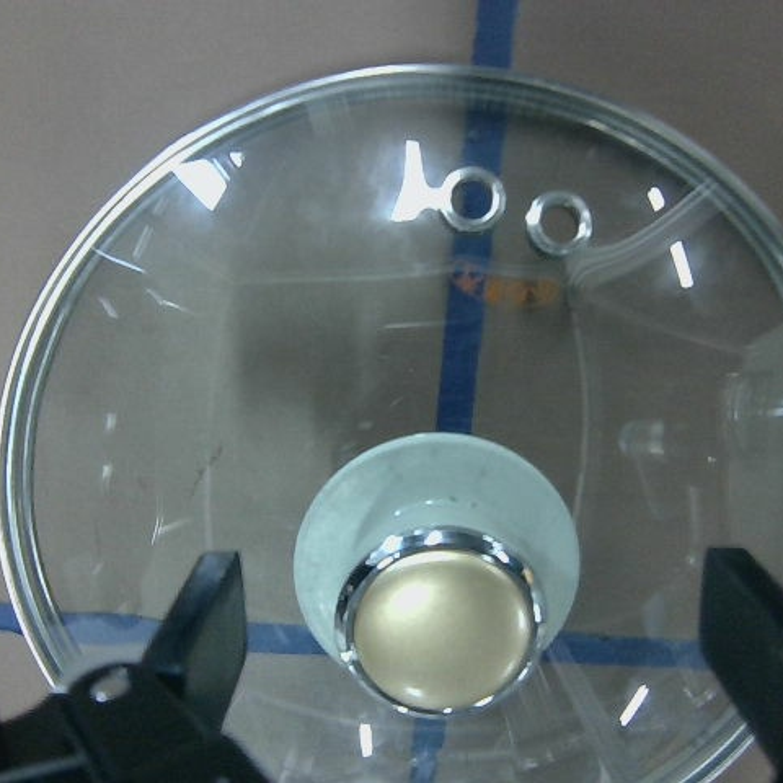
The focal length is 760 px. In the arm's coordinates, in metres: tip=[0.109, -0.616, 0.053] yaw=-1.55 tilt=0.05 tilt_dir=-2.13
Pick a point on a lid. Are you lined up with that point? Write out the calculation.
Lid: at (379, 256)
Going straight down, the gripper lands at: (471, 574)
Offset right in the image ≈ -0.020 m
Offset up in the image ≈ 0.062 m
Image right, in the arm's axes = (cos(yaw), sin(yaw)) = (cos(-1.55), sin(-1.55)) = (0.021, -1.000)
Image up, in the arm's axes = (-sin(yaw), cos(yaw)) = (1.000, 0.021)
Move = offset right × image right + offset up × image up = -0.020 × (0.021, -1.000) + 0.062 × (1.000, 0.021) = (0.062, 0.021) m
Goal = tip + move = (0.109, -0.616) + (0.062, 0.021) = (0.171, -0.595) m
Length of the move = √(0.062² + 0.021²) = 0.065 m
Lined up (within 0.02 m)? 0.065 ≥ 0.02, so no
